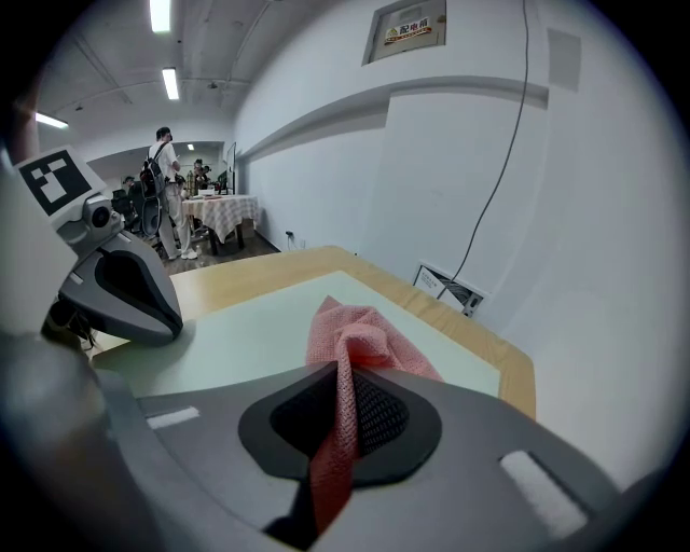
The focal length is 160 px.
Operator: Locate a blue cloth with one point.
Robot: blue cloth not visible
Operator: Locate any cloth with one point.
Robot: [355, 339]
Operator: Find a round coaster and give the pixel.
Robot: not found
